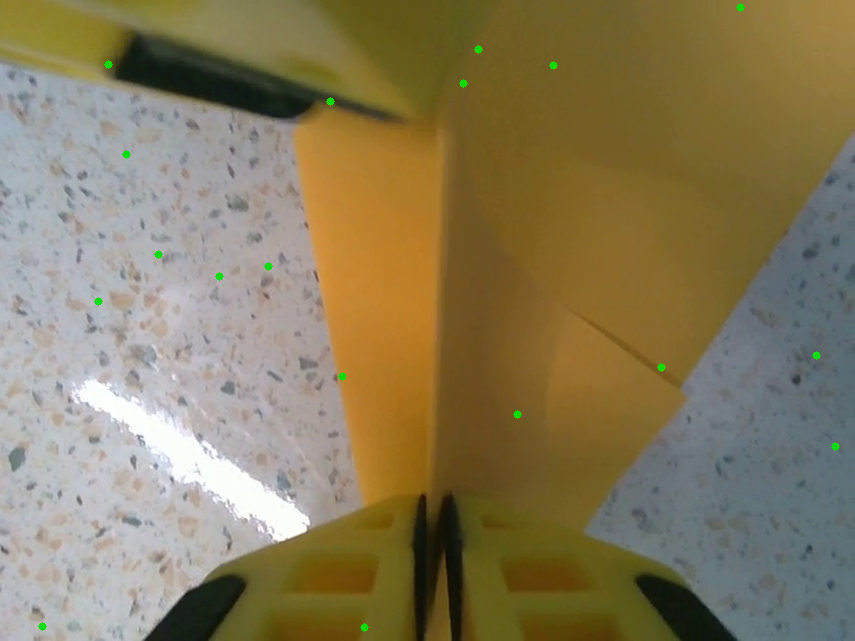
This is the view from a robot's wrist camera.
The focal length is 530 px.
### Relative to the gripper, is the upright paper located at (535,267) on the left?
No.

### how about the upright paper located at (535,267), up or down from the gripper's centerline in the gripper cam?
Up.

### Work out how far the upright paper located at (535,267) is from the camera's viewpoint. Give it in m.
Around 0.111 m.

